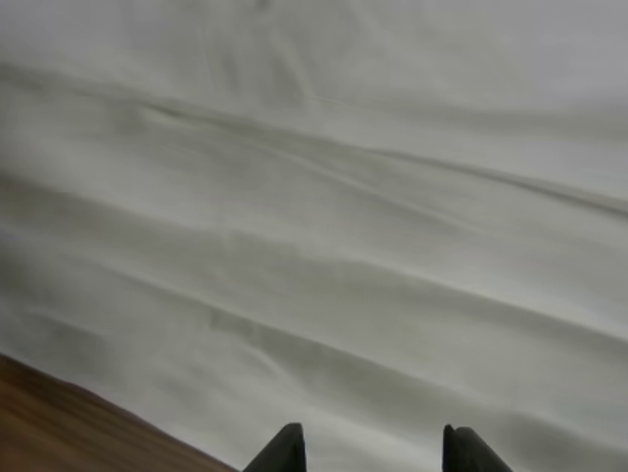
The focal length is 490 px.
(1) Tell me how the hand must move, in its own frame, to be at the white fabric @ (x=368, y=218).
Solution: 0.5 cm left, 2.7 cm up, 5.9 cm forward.
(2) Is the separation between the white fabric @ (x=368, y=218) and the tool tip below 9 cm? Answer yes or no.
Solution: Yes.
